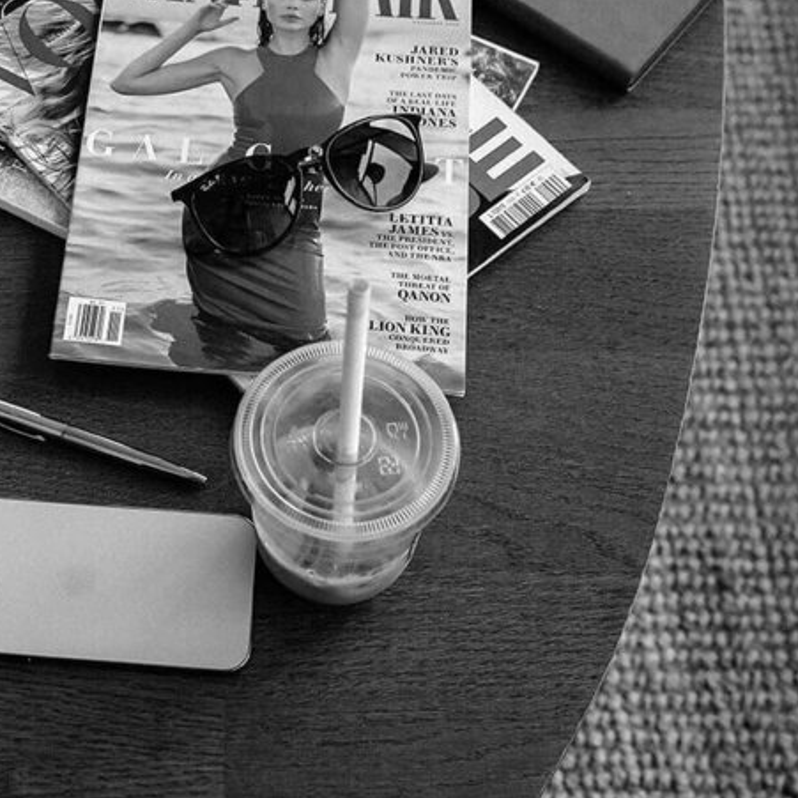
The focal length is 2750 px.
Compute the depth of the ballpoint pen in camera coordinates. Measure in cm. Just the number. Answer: 132
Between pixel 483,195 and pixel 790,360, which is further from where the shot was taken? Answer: pixel 790,360
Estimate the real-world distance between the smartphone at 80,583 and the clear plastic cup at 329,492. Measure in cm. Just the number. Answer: 13
